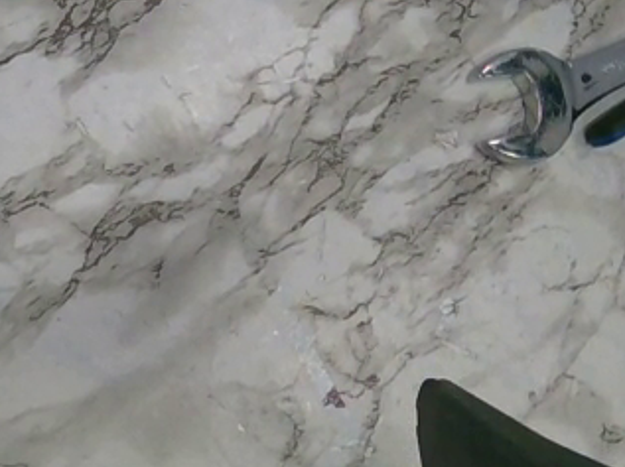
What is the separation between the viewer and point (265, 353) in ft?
0.947

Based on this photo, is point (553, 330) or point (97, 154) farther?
point (553, 330)

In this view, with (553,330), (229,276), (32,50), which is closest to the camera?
(32,50)

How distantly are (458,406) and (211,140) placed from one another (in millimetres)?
181

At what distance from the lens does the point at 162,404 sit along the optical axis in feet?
0.892

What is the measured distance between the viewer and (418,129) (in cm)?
32.1

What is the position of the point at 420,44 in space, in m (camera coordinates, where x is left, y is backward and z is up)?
(-0.043, -0.324, 0.075)

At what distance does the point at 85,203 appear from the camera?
26.6cm

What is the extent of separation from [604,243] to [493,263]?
0.058 m

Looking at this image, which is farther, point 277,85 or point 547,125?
point 547,125

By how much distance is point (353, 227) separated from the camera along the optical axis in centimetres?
30.7

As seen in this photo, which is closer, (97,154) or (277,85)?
(97,154)

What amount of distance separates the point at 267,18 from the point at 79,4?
2.75 inches

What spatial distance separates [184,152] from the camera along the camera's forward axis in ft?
0.924

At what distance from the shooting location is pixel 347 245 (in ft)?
1.002

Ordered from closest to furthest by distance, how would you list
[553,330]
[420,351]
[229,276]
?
[229,276], [420,351], [553,330]

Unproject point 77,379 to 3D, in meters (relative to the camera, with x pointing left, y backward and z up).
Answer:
(0.082, -0.260, -0.051)

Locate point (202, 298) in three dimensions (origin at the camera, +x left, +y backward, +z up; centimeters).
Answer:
(4.1, -28.0, -2.4)

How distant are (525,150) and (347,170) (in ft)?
0.269

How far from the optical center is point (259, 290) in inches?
11.41

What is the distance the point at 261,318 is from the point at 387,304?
0.175 feet

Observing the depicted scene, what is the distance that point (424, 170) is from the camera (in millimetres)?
321

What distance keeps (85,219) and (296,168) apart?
83mm
